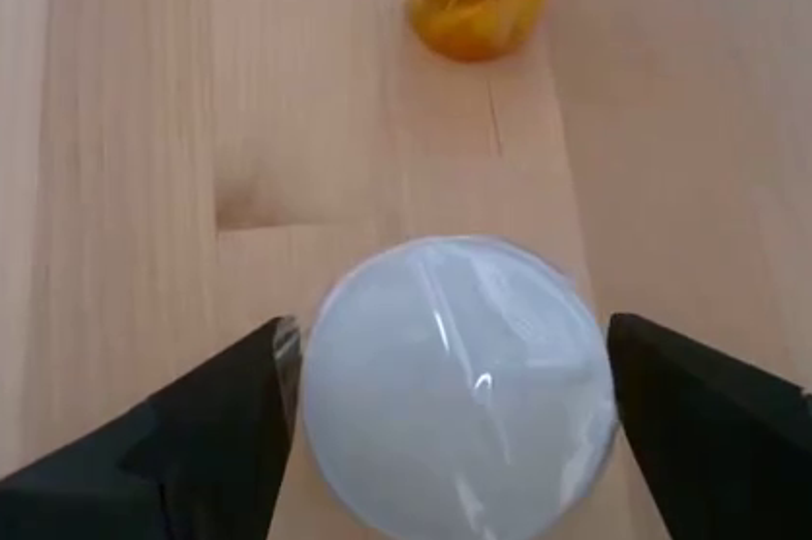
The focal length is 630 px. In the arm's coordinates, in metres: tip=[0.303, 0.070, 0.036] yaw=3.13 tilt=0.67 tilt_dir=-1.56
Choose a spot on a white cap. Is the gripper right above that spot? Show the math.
White cap: pixel (454, 391)
Spot straight below the gripper: (470, 350)
Offset right in the picture ≈ -0.004 m
Offset up in the picture ≈ -0.008 m
Picture right, in the arm's axes = (cos(yaw), sin(yaw)) = (cos(3.13), sin(3.13)) = (-1.000, 0.012)
Picture up, in the arm's axes = (-sin(yaw), cos(yaw)) = (-0.012, -1.000)
Move = offset right × picture right + offset up × picture up = -0.004 × (-1.000, 0.012) + (-0.008) × (-0.012, -1.000) = (0.004, 0.008) m
Goal = tip + move = (0.303, 0.070) + (0.004, 0.008) = (0.307, 0.078) m
Length of the move = √(0.004² + 0.008²) = 0.009 m
Lined up (within 0.02 m)? 0.009 < 0.02, so yes
